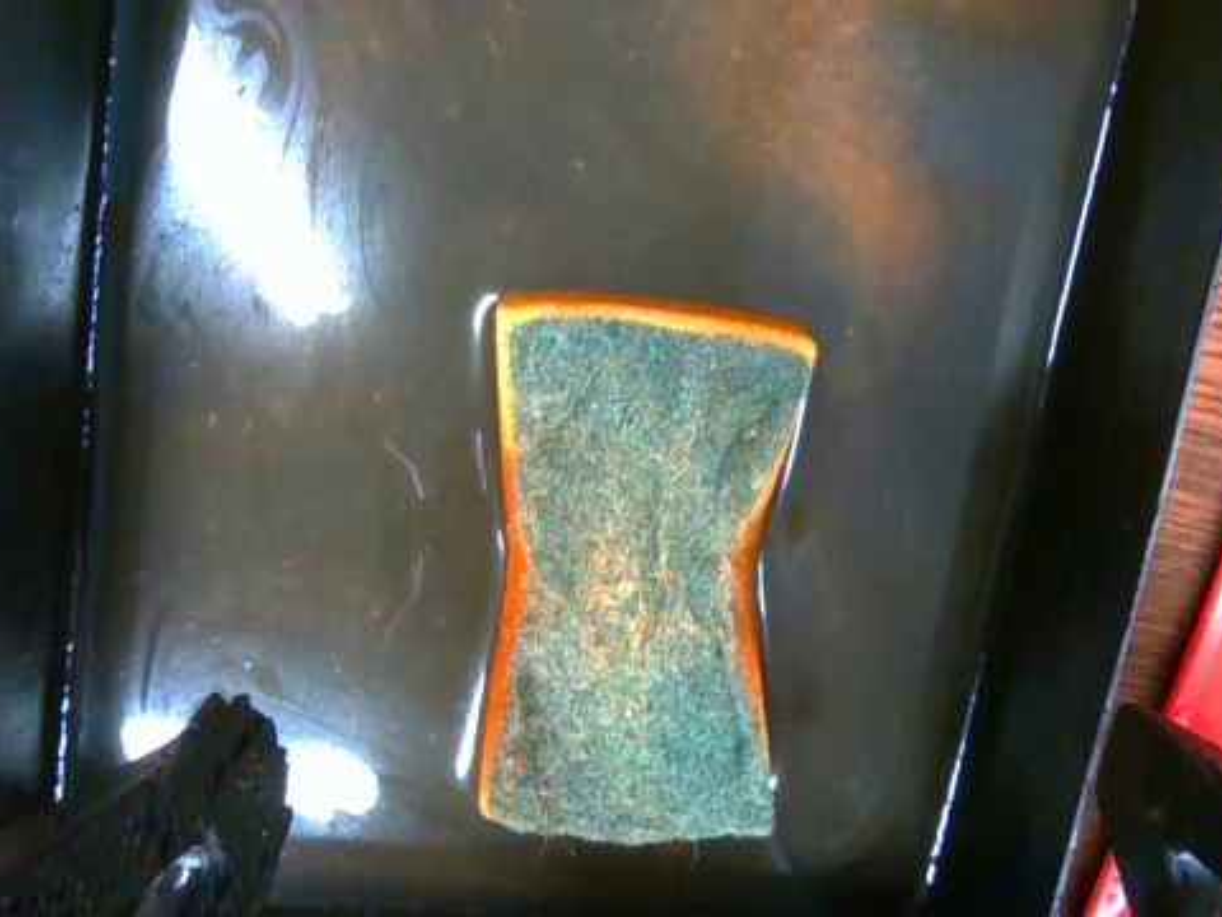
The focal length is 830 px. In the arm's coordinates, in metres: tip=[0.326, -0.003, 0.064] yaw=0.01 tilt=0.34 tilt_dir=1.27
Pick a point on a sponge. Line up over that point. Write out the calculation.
Sponge: at (637, 566)
Spot straight below the gripper: (660, 628)
Gap right in the image ≈ -0.004 m
Gap up in the image ≈ 0.011 m
Image right, in the arm's axes = (cos(yaw), sin(yaw)) = (cos(0.01), sin(0.01)) = (1.000, 0.010)
Image up, in the arm's axes = (-sin(yaw), cos(yaw)) = (-0.010, 1.000)
Move = gap right * image right + gap up * image up = -0.004 * (1.000, 0.010) + 0.011 * (-0.010, 1.000) = (-0.004, 0.011) m
Target = tip + move = (0.326, -0.003) + (-0.004, 0.011) = (0.322, 0.008) m
Distance to move = sqrt((-0.004)^2 + 0.011^2) = 0.012 m
Lined up before moving (within 0.02 m)? 0.012 < 0.02, so yes
